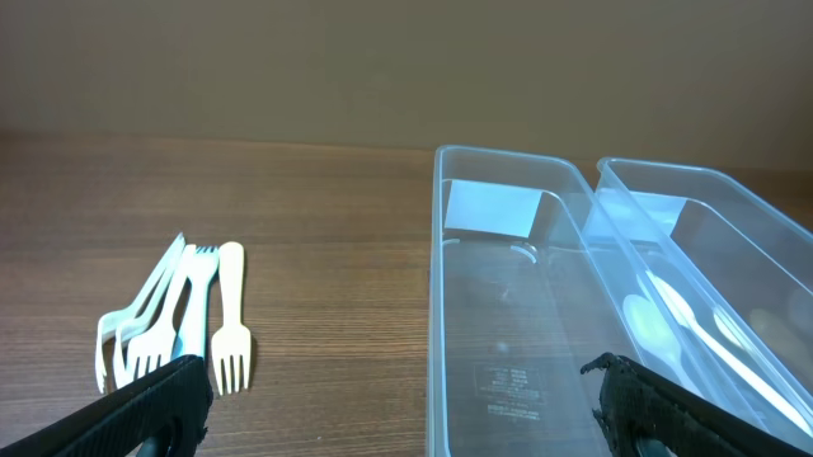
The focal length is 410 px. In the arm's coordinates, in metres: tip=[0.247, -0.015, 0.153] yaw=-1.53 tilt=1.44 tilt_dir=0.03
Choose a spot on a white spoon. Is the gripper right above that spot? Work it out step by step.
White spoon: pixel (656, 335)
Where the gripper would land: below the picture
Offset right in the picture: about 0.192 m
Offset up in the picture: about 0.141 m
Picture right, in the arm's axes = (cos(yaw), sin(yaw)) = (cos(-1.53), sin(-1.53)) = (0.041, -0.999)
Picture up, in the arm's axes = (-sin(yaw), cos(yaw)) = (0.999, 0.041)
Move = offset right * picture right + offset up * picture up = 0.192 * (0.041, -0.999) + 0.141 * (0.999, 0.041) = (0.149, -0.186) m
Goal = tip + move = (0.247, -0.015) + (0.149, -0.186) = (0.396, -0.201) m
Distance to move = sqrt(0.149^2 + (-0.186)^2) = 0.238 m
Lined up (within 0.02 m)? 0.238 >= 0.02, so no
